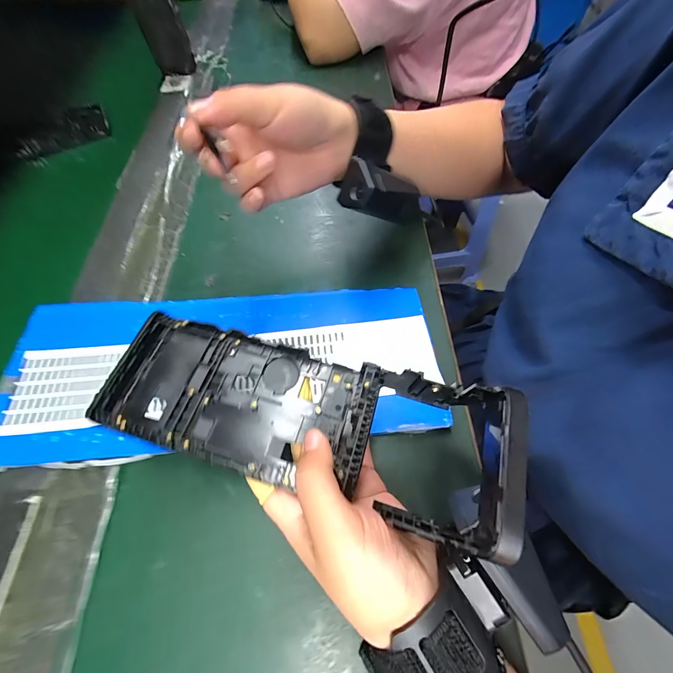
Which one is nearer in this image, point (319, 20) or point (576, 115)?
point (576, 115)

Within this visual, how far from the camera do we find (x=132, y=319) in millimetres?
275

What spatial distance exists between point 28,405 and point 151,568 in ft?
0.489

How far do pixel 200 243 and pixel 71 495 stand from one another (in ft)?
0.766

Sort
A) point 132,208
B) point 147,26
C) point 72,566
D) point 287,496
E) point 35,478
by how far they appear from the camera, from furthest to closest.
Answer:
1. point 147,26
2. point 132,208
3. point 35,478
4. point 72,566
5. point 287,496

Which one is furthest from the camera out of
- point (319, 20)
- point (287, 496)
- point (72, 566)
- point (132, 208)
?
point (319, 20)

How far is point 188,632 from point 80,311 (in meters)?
0.254

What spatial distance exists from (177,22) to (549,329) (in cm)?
62.7

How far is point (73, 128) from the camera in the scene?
42.2cm

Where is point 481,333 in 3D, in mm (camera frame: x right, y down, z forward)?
(164, -3, 359)

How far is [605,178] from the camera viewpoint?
0.186 metres

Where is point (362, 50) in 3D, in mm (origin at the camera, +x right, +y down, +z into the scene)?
(43, -473, 528)

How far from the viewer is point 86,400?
238 mm

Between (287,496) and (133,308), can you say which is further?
(133,308)

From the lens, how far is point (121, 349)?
0.849 ft

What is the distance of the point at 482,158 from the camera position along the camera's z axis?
0.306 metres

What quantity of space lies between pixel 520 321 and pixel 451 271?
93.3 centimetres

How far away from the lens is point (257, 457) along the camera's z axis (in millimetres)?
174

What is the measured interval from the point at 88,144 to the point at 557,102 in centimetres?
52.9

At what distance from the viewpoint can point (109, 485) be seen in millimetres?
217

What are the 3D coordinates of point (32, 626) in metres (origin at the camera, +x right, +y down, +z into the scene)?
(-0.174, 0.166, 0.183)

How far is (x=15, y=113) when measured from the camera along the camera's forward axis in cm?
45.3
